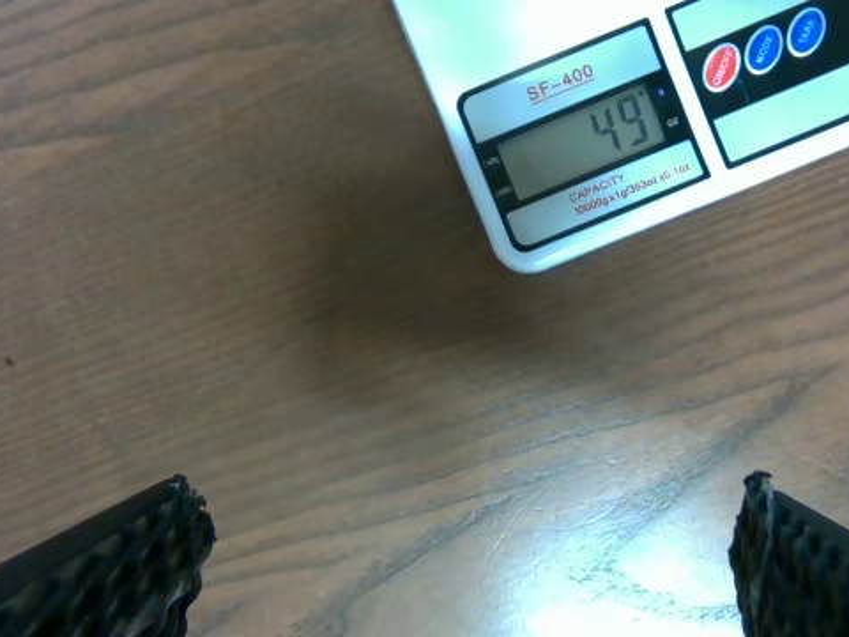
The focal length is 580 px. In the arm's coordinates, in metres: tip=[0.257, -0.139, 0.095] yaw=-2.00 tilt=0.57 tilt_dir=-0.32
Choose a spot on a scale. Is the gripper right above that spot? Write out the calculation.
Scale: at (825, 98)
Going straight down, the gripper lands at: (488, 449)
Gap right in the image ≈ 0.108 m
Gap up in the image ≈ 0.113 m
Image right, in the arm's axes = (cos(yaw), sin(yaw)) = (cos(-2.00), sin(-2.00)) = (-0.416, -0.909)
Image up, in the arm's axes = (-sin(yaw), cos(yaw)) = (0.909, -0.416)
Move = gap right × image right + gap up × image up = 0.108 × (-0.416, -0.909) + 0.113 × (0.909, -0.416) = (0.058, -0.145) m
New position = tip + move = (0.257, -0.139) + (0.058, -0.145) = (0.315, -0.284) m
Length of the move = √(0.058² + (-0.145)²) = 0.156 m
Lined up (within 0.02 m)? 0.156 ≥ 0.02, so no
